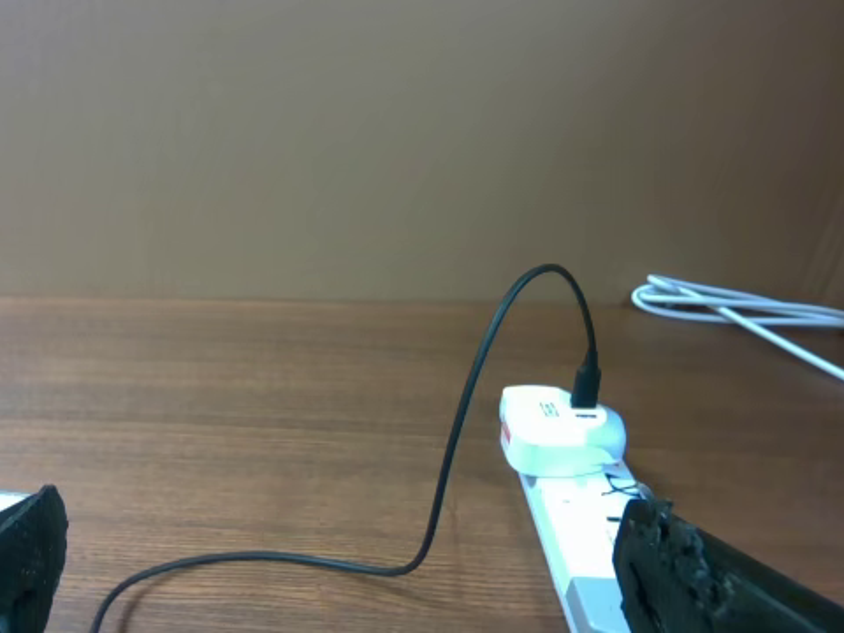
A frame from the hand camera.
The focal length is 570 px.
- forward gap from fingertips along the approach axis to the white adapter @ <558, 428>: 21 centimeters
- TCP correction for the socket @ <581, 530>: 13 centimeters right, then 16 centimeters down
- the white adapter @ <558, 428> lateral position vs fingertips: 13 centimeters right
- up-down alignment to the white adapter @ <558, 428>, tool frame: 13 centimeters down
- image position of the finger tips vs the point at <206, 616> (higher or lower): higher
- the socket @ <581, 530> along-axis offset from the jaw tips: 16 centimeters
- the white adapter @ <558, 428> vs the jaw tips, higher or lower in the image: higher
